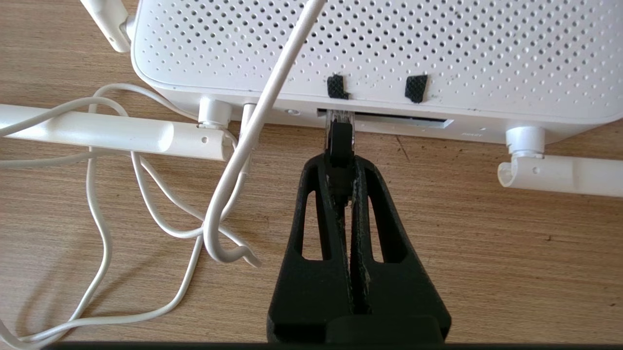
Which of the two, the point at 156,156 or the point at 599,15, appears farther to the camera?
the point at 156,156

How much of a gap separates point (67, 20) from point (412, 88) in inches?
7.61

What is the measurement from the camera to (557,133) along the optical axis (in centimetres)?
13.2

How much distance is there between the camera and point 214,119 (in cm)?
13.7

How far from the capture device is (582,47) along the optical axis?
0.122m

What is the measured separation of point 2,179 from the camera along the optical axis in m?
0.164

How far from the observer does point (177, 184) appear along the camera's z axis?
6.23 inches

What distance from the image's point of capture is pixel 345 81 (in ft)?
0.410

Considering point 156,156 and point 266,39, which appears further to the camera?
point 156,156

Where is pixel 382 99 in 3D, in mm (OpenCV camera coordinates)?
(27, -31, 123)

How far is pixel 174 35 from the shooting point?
0.133 metres

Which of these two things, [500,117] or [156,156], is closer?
[500,117]

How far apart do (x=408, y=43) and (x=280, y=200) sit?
8.9cm

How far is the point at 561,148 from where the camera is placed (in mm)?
150

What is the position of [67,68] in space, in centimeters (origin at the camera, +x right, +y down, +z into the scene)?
(-13.5, -6.1, 17.2)

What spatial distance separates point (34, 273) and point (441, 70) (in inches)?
8.27

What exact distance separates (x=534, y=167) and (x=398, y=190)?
0.055 m

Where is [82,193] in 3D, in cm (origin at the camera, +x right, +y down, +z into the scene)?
(-11.9, 0.7, 16.0)

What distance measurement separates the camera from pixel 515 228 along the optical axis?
14.7cm

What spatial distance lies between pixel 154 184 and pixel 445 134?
0.469ft

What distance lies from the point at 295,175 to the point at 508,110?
0.309 ft
